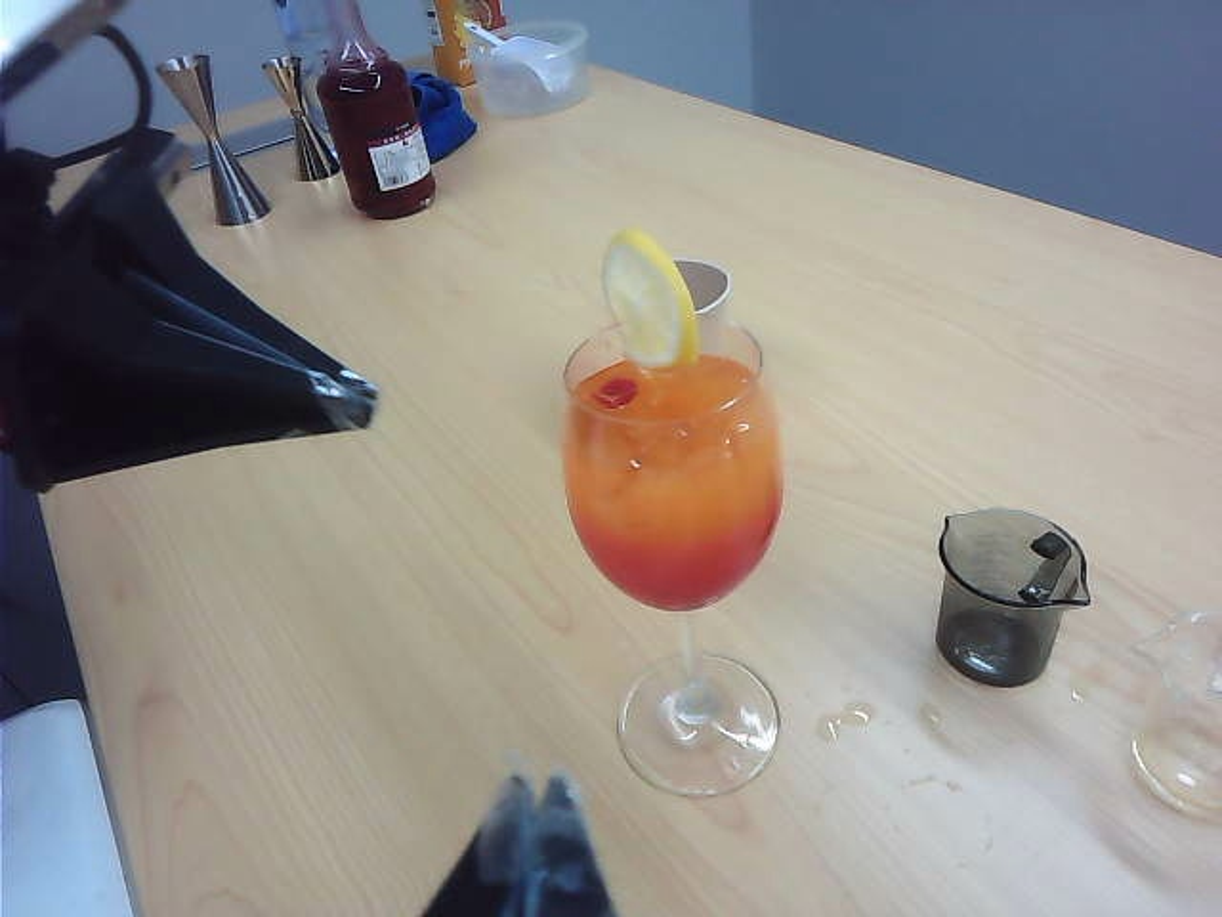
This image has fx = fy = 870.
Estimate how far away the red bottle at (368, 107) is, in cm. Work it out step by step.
Actual span ~ 8.3 cm
Edge pixels: (328, 120), (410, 95)
Span in the image = sqrt((410 - 328)**2 + (120 - 95)**2) = 86 px
Distance = focal length * actual span / span in the image = 870 * 8.3 / 86 = 84.0 cm
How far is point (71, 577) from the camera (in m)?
0.534
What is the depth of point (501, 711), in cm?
42.1
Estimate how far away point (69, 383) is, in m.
0.221
